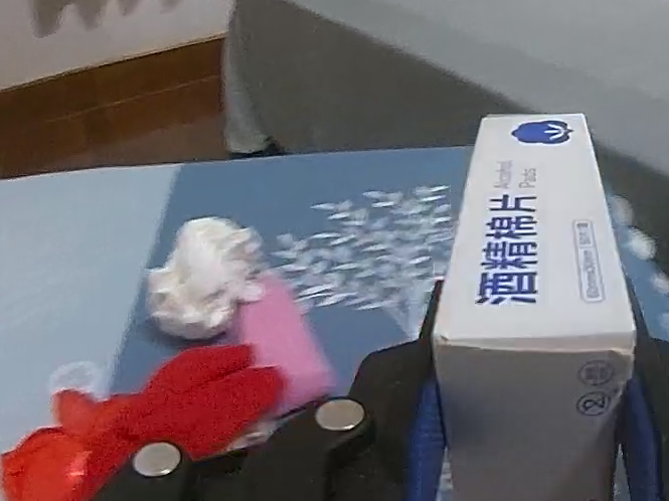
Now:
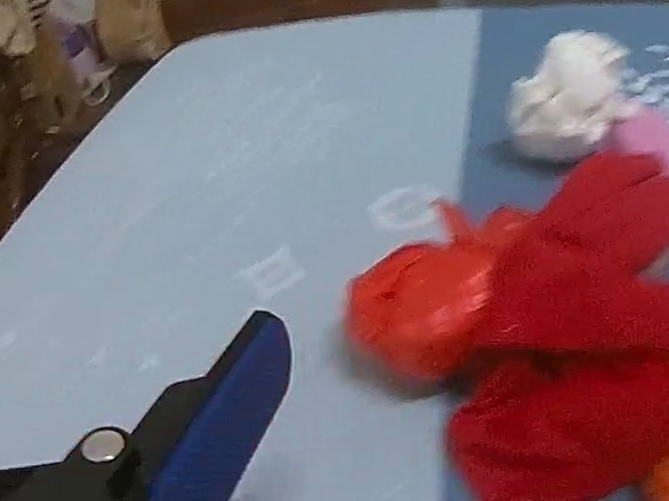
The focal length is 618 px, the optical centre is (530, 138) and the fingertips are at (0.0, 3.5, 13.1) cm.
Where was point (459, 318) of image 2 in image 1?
[59, 498]
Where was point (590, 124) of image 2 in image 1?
[208, 310]
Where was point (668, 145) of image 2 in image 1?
[271, 332]
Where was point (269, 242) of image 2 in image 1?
out of view
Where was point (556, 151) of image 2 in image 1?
[188, 332]
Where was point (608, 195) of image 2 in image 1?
[182, 394]
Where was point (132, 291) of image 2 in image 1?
out of view
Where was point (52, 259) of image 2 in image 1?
out of view
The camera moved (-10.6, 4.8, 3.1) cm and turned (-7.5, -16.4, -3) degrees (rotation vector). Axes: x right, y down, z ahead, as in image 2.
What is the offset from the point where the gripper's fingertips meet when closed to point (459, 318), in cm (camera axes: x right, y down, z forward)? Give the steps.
Same point in image 1: (59, 498)
Lens distortion: too large to triangulate
Estimated depth ≈ 17.5 cm
Right of the camera ≈ -2.1 cm
Down from the camera ≈ 5.3 cm
Offset = (right, down, depth) − fingertips = (-2.1, 5.3, 17.5) − (0.0, 3.5, 13.1) = (-2.1, 1.8, 4.4) cm
Is that point where the fingertips would close? no
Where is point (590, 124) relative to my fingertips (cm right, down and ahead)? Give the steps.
Same point in image 1: (208, 310)
Lens distortion: too large to triangulate
Estimated depth ≈ 28.5 cm
Right of the camera = (x − centre x) × depth / focal length = (590 − 530) × 28.5 / 618 = 2.8 cm
Down from the camera = (y − centre y) × depth / focal length = (124 − 138) × 28.5 / 618 = -0.6 cm
Offset = (right, down, depth) − fingertips = (2.8, -0.6, 28.5) − (0.0, 3.5, 13.1) = (2.8, -4.1, 15.4) cm
Is that point where the fingertips would close? no
